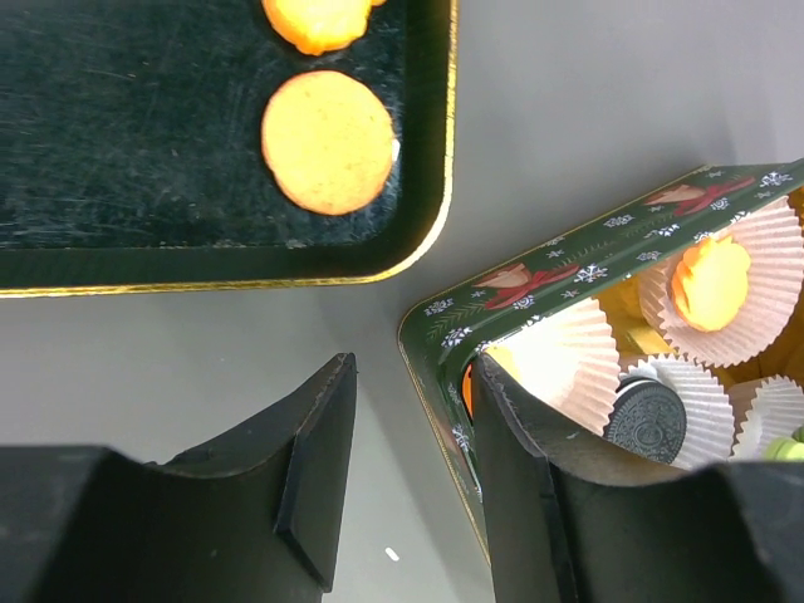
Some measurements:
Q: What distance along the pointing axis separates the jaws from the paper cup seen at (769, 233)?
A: 72 millimeters
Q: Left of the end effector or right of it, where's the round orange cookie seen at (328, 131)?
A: left
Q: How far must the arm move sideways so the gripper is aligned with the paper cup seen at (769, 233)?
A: 149 millimeters to the right
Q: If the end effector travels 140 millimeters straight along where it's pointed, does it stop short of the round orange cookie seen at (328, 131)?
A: no
